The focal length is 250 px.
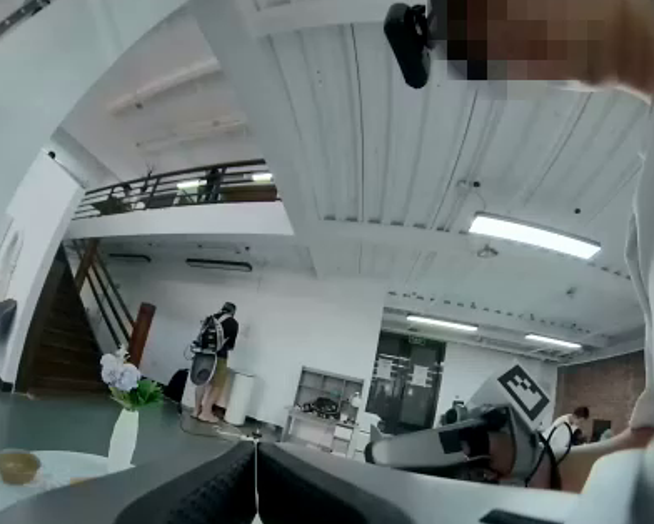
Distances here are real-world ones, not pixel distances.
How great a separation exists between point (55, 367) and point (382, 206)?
3.853 meters

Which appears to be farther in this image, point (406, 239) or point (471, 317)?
point (471, 317)

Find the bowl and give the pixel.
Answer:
(17, 466)

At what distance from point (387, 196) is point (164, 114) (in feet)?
15.425

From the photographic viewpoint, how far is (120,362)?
0.479m

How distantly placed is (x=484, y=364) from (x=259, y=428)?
17.287 feet

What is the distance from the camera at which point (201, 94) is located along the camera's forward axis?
12.980 ft

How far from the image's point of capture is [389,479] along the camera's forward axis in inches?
2.44

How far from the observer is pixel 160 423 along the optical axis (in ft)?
6.353

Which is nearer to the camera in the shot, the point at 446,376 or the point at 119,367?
the point at 119,367

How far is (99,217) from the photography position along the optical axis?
11.338 ft

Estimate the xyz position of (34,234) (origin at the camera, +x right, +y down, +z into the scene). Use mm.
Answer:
(-2783, -483, 1492)

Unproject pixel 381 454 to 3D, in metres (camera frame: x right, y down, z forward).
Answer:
(0.052, 0.147, 0.167)

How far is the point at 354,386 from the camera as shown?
312.5cm

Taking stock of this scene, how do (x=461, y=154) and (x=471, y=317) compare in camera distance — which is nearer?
(x=461, y=154)

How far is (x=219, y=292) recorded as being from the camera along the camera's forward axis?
3.785m

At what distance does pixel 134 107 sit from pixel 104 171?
1.633 m

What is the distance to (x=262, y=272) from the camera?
3949 mm
